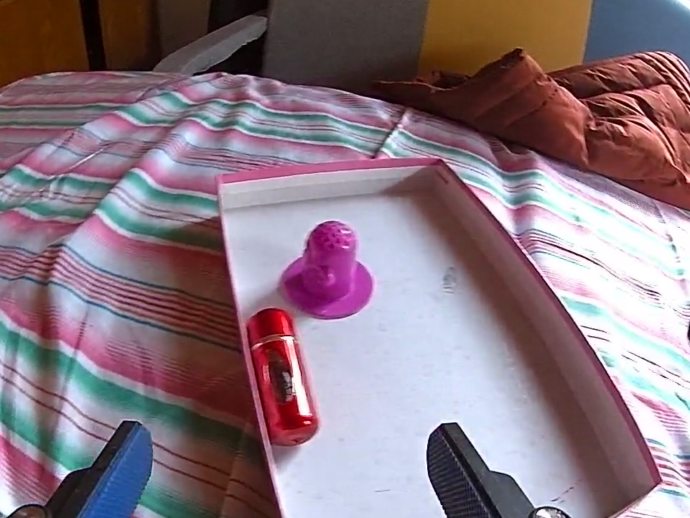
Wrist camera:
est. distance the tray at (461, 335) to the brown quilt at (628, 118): 19.2 in.
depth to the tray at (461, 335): 9.9 in.
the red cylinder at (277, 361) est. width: 0.9 in.
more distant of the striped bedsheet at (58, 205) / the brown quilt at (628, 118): The brown quilt.
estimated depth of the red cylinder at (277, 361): 8.3 in.
